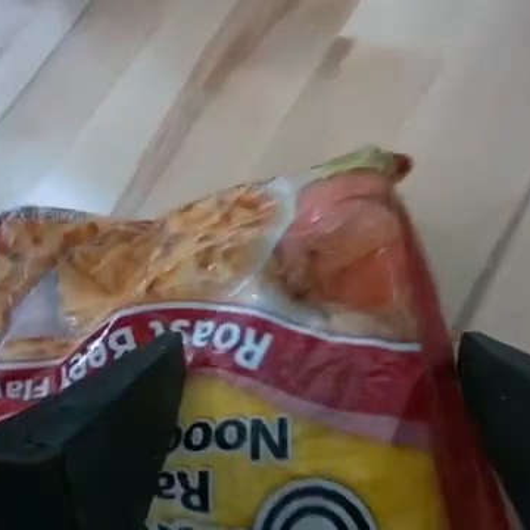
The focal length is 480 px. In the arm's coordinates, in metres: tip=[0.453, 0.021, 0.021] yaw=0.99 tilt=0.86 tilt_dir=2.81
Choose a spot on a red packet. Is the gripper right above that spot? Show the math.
Red packet: at (245, 367)
Spot straight below the gripper: (323, 352)
Offset right in the picture ≈ -0.013 m
Offset up in the picture ≈ -0.007 m
Picture right, in the arm's axes = (cos(yaw), sin(yaw)) = (cos(0.99), sin(0.99)) = (0.549, 0.836)
Picture up, in the arm's axes = (-sin(yaw), cos(yaw)) = (-0.836, 0.549)
Move = offset right × picture right + offset up × picture up = -0.013 × (0.549, 0.836) + (-0.007) × (-0.836, 0.549) = (-0.001, -0.015) m
New position = tip + move = (0.453, 0.021) + (-0.001, -0.015) = (0.452, 0.006) m
Distance to move = √((-0.001)² + (-0.015)²) = 0.015 m
Lined up (within 0.02 m)? 0.015 < 0.02, so yes
